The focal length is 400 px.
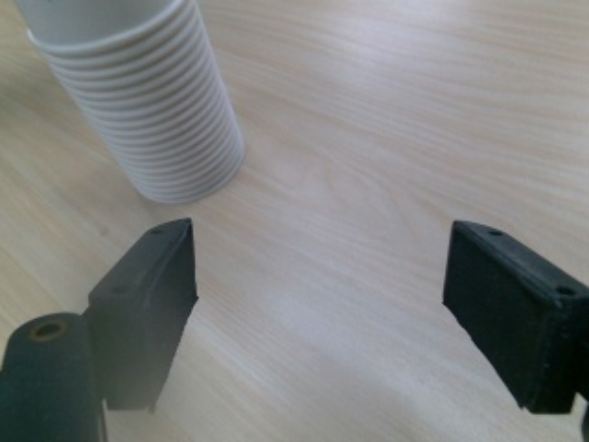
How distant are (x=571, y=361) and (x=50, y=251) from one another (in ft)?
0.796

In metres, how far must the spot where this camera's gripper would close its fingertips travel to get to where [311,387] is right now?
0.082

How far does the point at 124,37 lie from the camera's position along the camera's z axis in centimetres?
15.0

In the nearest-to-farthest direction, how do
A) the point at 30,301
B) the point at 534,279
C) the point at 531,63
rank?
the point at 534,279 → the point at 30,301 → the point at 531,63

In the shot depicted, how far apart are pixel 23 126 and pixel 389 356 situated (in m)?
0.308

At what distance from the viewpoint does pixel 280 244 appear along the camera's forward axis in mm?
208

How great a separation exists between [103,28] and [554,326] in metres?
0.165

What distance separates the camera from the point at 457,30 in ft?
0.946

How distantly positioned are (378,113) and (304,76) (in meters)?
0.065

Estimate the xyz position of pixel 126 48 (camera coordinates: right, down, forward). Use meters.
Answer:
(-0.065, -0.067, 0.152)

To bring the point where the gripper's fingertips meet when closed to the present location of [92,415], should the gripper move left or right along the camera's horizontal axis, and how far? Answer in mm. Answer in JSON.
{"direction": "left", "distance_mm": 31}

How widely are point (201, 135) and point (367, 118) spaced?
10.7 centimetres

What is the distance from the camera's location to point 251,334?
0.182m

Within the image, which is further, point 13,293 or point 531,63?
point 531,63

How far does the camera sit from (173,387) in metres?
0.173

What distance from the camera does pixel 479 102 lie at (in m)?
0.245

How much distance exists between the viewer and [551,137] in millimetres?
222

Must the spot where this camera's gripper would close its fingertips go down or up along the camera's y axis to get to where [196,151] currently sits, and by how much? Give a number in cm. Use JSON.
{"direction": "up", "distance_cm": 4.2}

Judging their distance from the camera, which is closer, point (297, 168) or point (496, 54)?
point (297, 168)

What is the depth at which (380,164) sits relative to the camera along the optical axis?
0.748 ft

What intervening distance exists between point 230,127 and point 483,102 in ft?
0.501

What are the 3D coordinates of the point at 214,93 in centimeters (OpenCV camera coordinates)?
(-4.0, -6.3, 19.6)

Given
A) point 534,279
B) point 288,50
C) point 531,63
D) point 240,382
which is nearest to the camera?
point 534,279

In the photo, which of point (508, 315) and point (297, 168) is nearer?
point (508, 315)

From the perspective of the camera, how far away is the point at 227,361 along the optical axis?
176 millimetres

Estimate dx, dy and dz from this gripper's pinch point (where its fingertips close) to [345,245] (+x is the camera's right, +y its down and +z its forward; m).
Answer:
(0.019, 0.006, 0.089)

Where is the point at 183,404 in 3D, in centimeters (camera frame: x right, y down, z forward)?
(-4.7, 7.8, 16.8)
